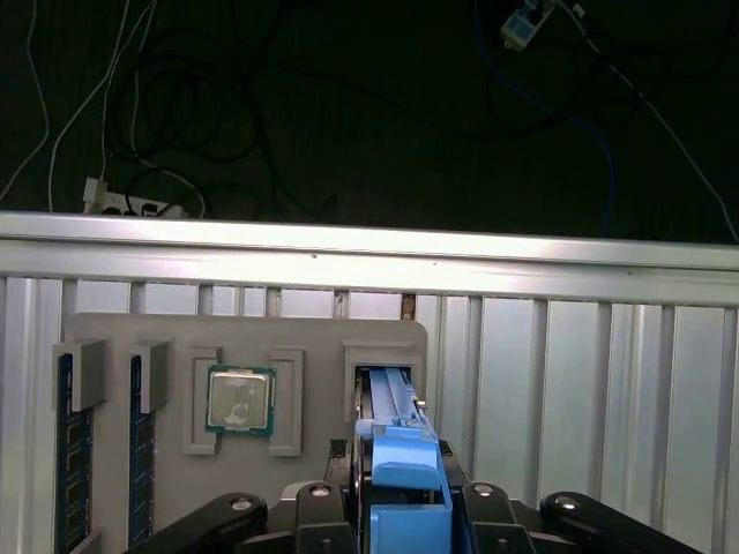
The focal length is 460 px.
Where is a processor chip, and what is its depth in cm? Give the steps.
Location: (240, 399)
Edge pixels: (207, 398), (274, 402)
Apparent span = sqrt((274 - 207)^2 + (402 - 398)^2) = 67 px
True span ≈ 3.7 cm
Distance from the camera = focal length * true span / apparent span = 460 * 3.7 / 67 = 25.4 cm
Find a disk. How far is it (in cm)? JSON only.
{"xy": [405, 456], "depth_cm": 11.8}
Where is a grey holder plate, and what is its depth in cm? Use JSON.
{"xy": [381, 346], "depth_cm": 25.3}
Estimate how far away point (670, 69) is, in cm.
111.5
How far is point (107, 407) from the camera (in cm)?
26.0
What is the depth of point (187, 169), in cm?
108.5
